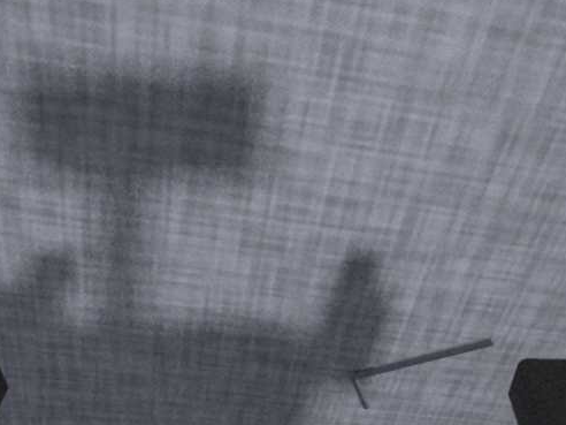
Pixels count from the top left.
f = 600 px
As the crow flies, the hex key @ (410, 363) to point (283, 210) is 11.4 cm.
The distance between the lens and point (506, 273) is 28.0 cm.
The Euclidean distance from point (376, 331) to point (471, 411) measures 8.8 cm.
